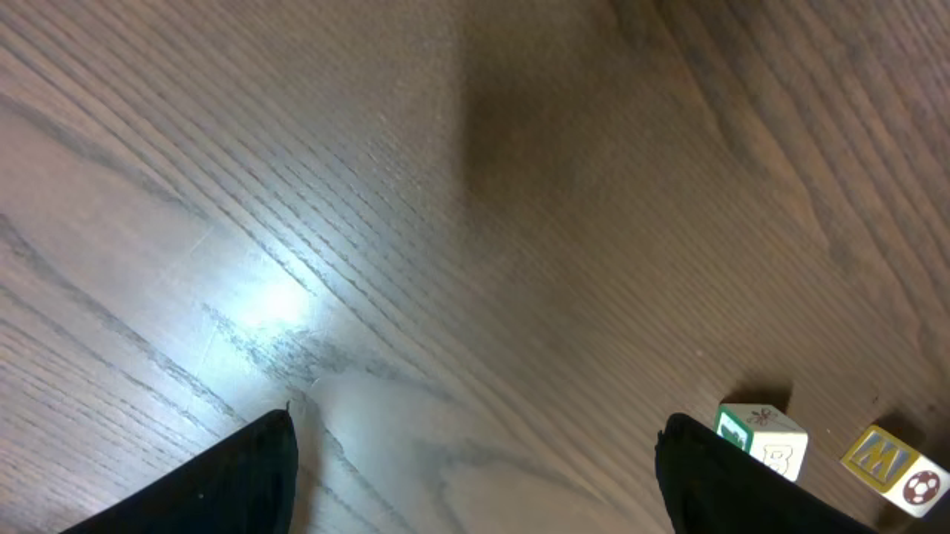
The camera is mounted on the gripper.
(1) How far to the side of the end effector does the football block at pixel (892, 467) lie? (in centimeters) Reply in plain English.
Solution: Roughly 22.7 cm right for the football block at pixel (892, 467).
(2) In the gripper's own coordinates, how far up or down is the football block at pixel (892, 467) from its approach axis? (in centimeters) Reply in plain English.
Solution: Approximately 14.1 cm down.
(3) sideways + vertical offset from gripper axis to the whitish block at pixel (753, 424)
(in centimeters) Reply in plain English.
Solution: In the tool frame, pointing the fingers straight at the whitish block at pixel (753, 424) calls for a shift of 14.1 cm right and 10.7 cm down.
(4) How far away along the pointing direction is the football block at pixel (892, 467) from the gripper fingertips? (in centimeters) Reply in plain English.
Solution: 11.6 cm from the fingertips.
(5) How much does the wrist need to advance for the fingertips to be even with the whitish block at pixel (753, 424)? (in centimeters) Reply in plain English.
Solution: It's 11.4 cm.
